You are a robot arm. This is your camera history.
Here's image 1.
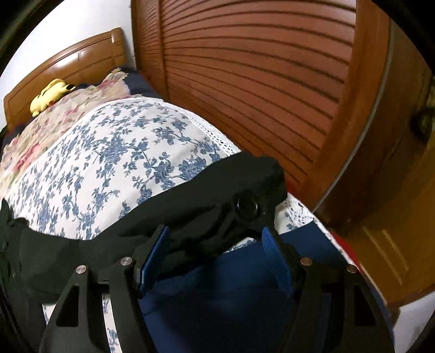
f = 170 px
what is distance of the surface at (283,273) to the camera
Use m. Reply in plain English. About 0.074 m from the camera.
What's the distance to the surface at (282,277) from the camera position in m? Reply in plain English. The depth is 0.074 m.
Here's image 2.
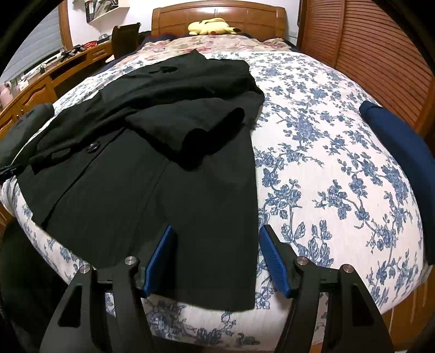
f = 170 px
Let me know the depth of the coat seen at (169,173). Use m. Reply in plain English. The coat seen at (169,173) sits about 0.160 m away.
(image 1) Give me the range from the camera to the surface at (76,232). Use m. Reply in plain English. I'd say 0.162 m.
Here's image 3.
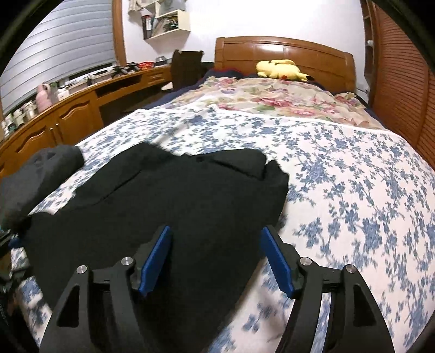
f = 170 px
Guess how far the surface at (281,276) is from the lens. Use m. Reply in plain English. Roughly 0.074 m.
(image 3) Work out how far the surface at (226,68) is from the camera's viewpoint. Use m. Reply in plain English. 1.390 m or so.
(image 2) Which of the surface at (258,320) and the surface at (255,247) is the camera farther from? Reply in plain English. It's the surface at (255,247).
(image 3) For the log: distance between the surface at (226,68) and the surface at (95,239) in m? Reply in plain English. About 1.768 m.
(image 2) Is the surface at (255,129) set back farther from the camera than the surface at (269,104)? no
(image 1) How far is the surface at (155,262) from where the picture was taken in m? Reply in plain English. Close to 0.084 m.
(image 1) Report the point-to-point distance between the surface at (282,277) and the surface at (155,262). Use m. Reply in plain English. roughly 0.068 m
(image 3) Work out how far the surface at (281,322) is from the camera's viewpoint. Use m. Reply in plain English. Depth: 0.110 m.
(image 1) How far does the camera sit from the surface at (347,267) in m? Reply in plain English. It's 0.062 m away.
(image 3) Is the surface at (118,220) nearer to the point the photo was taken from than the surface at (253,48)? yes
